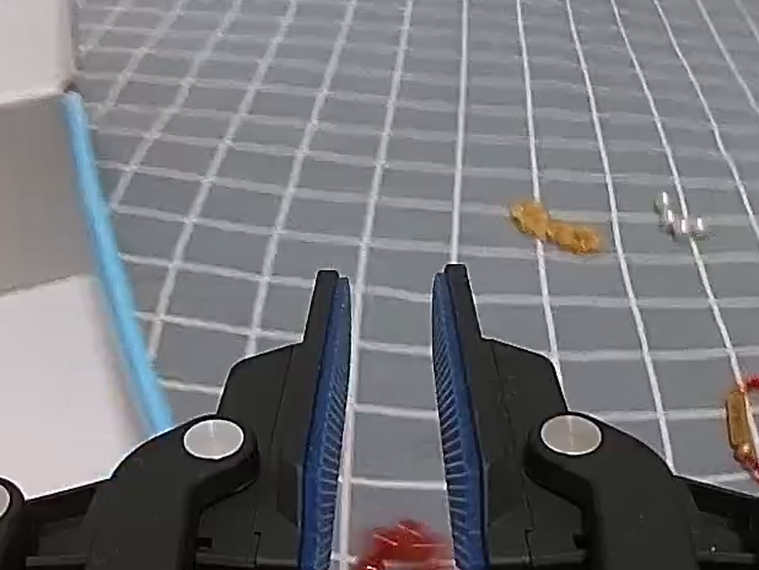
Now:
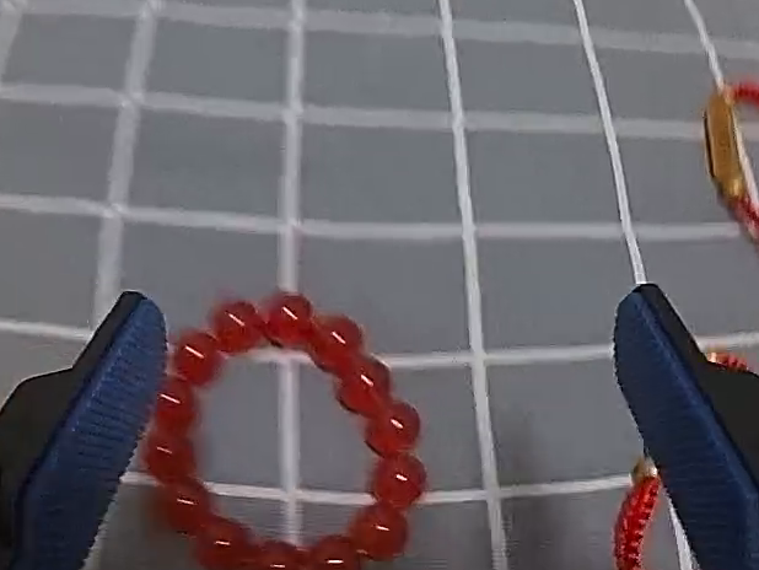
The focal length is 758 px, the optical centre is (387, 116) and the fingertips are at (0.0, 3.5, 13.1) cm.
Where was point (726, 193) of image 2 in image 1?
[738, 452]
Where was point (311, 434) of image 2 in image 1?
out of view
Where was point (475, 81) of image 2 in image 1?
[573, 391]
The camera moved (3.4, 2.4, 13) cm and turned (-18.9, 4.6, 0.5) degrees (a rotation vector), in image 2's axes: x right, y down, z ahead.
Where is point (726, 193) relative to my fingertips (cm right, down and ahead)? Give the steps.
Match in image 1: (738, 452)
Lens distortion: too large to triangulate
Depth by eye ≈ 22.3 cm
Right of the camera ≈ 10.8 cm
Down from the camera ≈ 2.4 cm
Offset = (right, down, depth) − fingertips = (10.8, 2.4, 22.3) − (0.0, 3.5, 13.1) = (10.8, -1.1, 9.2) cm
Would closing now pinch that exact spot? no
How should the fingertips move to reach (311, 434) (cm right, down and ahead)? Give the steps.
Match in image 1: out of view, so can't triangulate
Depth by eye ≈ 17.3 cm
Right of the camera ≈ -1.9 cm
Down from the camera ≈ 7.8 cm
Offset = (right, down, depth) − fingertips = (-1.9, 7.8, 17.3) − (0.0, 3.5, 13.1) = (-1.9, 4.3, 4.2) cm
Would closing now pinch that exact spot? no
